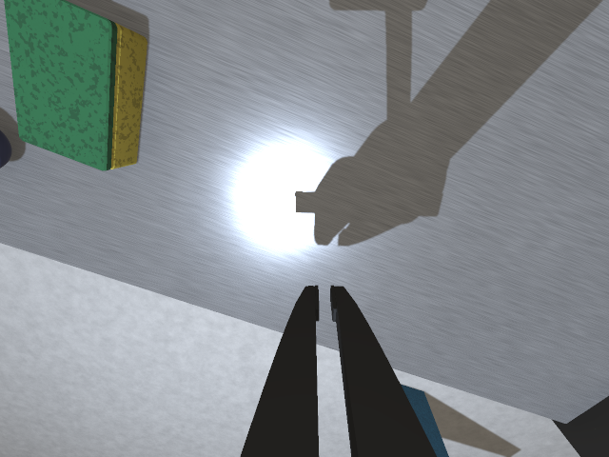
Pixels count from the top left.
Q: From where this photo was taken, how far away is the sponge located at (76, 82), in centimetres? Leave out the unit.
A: 14.6
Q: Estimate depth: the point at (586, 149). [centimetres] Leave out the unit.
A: 17.4
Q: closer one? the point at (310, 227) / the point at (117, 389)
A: point at (310, 227)
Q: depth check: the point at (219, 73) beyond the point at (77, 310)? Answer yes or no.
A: no
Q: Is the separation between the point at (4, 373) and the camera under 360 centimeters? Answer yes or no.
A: yes
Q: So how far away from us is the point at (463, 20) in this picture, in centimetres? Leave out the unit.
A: 14.9
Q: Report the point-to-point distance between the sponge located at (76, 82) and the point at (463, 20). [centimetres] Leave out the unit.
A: 24.1
